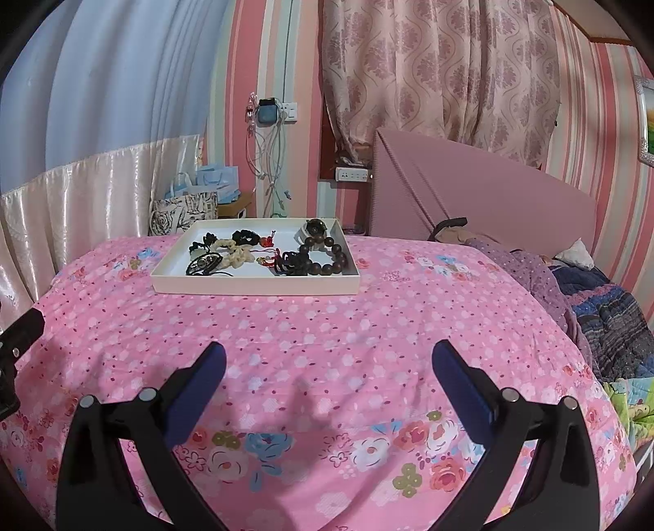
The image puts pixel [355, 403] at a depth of 8.6 in.
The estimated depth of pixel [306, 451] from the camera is 6.8 in.
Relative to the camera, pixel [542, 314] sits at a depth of 13.2 in.
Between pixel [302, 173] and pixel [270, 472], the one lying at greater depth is pixel [302, 173].
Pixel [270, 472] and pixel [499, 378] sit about 10.6 in from each other.
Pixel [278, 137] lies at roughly 39.2 in from the camera.
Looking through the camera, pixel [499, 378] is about 9.1 in away.
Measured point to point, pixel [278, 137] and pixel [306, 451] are 44.1 in apart.
